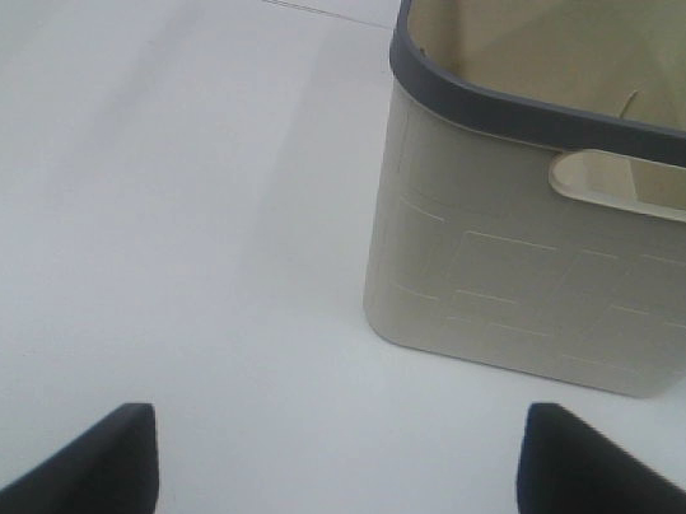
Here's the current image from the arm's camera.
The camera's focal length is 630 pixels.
<question>Looking at the image, is the beige basket located at <504, 279> situated on the gripper's left or right?</question>
<answer>right</answer>
<question>If we only count the gripper's forward direction, how far is the beige basket located at <504, 279> from the fingertips, in inches? A rough figure will do.</question>
<answer>9</answer>
